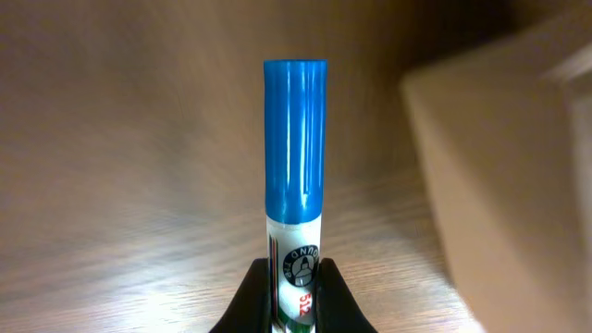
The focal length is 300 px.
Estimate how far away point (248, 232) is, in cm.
17.1
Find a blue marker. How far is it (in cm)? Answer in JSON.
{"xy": [294, 77], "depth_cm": 6.5}
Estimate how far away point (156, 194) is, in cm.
16.6
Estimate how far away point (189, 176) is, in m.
0.162
